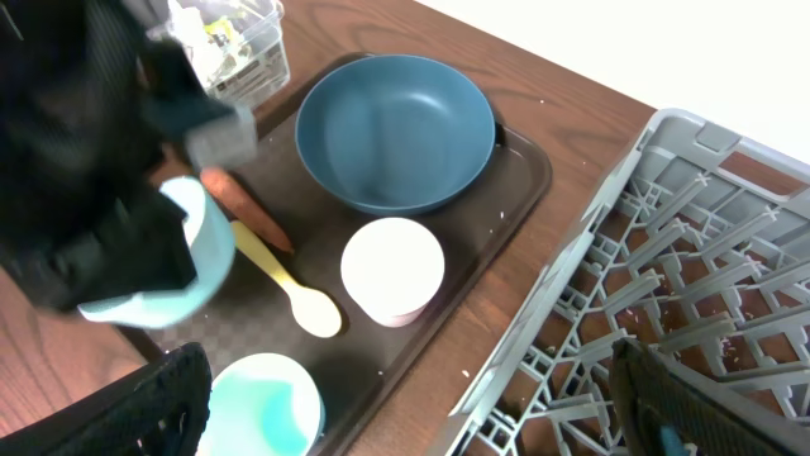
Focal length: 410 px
Should the hand be moved left or right to match up with the dark brown serving tray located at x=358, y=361? -> Left, I think.
How far in the gripper's pointing direction does the dark brown serving tray lie beyond the fingertips? Roughly is fine. -> 20 centimeters ahead.
